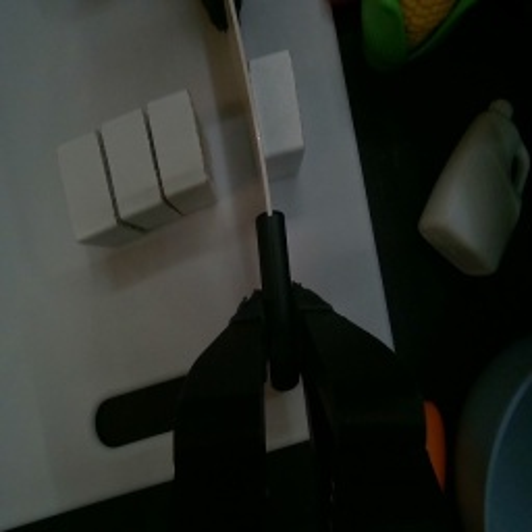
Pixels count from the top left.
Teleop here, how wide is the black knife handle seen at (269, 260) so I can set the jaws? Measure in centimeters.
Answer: Looks like 1.1 centimetres.
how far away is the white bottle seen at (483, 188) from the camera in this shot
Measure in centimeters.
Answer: It's roughly 16.9 centimetres from the lens.
